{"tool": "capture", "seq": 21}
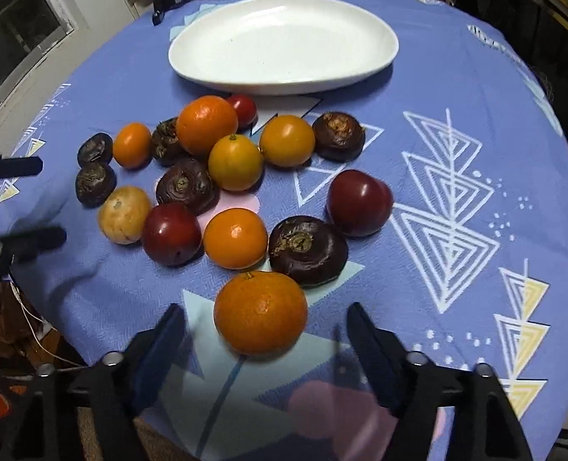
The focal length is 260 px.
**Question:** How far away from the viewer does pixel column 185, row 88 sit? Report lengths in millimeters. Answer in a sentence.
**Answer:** I'd say 235 mm.

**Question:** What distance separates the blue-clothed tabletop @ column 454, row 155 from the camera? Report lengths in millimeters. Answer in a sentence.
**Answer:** It's about 181 mm away.

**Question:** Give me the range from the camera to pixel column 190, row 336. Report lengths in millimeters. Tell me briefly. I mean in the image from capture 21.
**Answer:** Roughly 139 mm.

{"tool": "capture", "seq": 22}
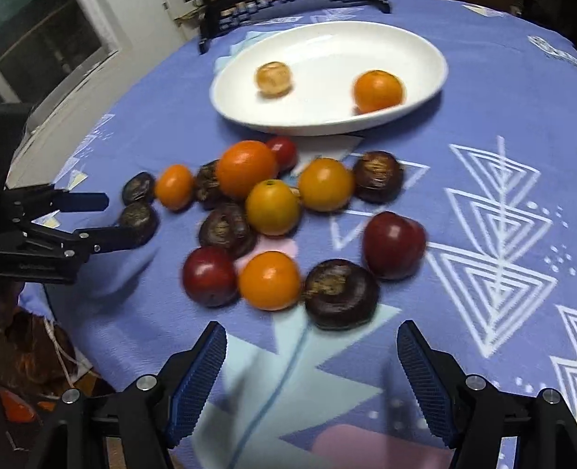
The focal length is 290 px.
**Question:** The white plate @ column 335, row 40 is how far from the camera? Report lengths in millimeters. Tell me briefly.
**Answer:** Estimated at 331 mm.

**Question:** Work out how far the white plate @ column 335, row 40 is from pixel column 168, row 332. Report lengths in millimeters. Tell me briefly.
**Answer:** Looks like 397 mm.

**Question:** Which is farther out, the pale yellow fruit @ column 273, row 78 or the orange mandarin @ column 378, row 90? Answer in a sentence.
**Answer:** The farther one is the pale yellow fruit.

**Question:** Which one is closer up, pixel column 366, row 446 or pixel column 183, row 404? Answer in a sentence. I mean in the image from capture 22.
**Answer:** I'd say pixel column 183, row 404.

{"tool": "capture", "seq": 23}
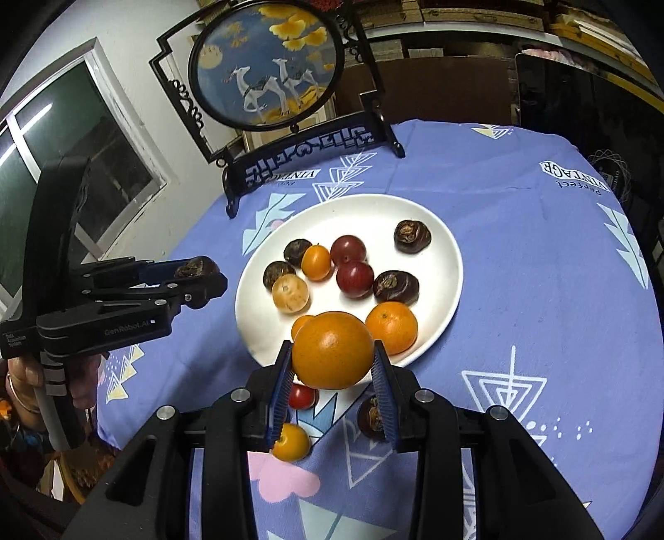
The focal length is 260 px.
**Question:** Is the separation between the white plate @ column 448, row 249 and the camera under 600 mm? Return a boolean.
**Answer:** True

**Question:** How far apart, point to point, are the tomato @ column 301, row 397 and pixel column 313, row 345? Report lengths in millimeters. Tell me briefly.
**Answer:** Around 133 mm, point to point.

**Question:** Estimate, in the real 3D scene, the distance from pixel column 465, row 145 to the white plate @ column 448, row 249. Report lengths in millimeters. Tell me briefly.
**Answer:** Straight line: 326 mm.

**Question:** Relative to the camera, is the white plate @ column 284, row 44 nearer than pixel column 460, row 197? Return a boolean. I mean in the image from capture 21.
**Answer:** False

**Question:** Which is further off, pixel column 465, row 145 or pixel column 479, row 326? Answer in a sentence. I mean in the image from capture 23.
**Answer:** The farther one is pixel column 465, row 145.

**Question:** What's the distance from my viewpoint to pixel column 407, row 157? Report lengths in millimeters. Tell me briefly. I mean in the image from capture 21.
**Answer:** 182 mm from the camera.

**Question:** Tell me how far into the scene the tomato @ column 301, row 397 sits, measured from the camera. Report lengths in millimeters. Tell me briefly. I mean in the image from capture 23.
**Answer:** Roughly 209 mm.

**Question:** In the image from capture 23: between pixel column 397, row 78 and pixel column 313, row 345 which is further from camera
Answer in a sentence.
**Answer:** Pixel column 397, row 78 sits farther back.

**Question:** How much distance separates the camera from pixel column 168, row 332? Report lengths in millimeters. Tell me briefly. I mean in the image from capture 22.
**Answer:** Maybe 185 mm.

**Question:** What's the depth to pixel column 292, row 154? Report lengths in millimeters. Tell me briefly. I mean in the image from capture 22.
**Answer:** Close to 226 mm.

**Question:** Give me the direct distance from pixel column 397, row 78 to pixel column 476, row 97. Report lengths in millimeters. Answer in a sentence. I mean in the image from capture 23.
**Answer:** It comes to 352 mm.

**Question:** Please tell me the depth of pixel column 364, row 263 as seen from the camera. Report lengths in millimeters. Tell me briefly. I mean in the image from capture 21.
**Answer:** Depth: 154 mm.

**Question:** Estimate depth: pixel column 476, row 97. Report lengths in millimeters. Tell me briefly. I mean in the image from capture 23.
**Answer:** Somewhere near 728 mm.

